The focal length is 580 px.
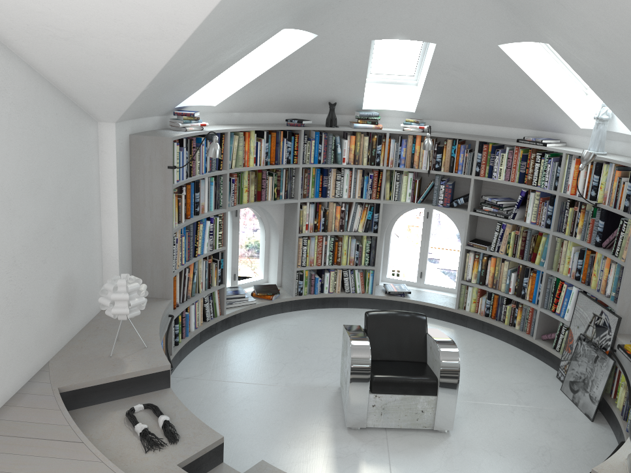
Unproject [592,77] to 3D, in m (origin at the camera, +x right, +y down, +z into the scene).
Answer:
(2.07, -1.19, 4.31)

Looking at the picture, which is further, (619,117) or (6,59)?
(619,117)

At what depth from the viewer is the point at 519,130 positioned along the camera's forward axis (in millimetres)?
5957

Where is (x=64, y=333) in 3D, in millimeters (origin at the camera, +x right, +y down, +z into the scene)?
(-1724, 663, 3988)

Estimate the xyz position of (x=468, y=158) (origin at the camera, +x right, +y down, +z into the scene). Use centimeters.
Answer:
(159, -81, 602)

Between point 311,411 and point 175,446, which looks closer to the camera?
point 175,446

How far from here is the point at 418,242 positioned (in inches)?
1226

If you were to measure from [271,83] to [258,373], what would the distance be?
106 inches

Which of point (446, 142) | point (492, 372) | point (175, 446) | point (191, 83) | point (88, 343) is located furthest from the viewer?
point (446, 142)

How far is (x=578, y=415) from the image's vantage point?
4.83 meters

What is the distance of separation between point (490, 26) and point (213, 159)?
2.64 meters

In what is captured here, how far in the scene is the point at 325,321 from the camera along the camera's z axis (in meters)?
6.31

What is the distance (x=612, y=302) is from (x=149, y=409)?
3741mm

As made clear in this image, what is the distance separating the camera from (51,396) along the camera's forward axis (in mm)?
3404

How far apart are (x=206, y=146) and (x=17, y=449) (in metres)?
3.02

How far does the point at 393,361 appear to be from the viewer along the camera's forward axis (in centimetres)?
474

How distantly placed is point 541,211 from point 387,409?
257cm

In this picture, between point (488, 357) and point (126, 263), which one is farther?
point (488, 357)

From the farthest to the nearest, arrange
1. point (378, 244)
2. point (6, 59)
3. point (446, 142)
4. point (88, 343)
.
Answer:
point (378, 244) → point (446, 142) → point (88, 343) → point (6, 59)

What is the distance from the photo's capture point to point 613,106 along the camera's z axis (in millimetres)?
4576

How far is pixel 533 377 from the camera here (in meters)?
5.40

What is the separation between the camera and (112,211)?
4420mm

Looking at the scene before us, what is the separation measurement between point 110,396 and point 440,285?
59.3 ft
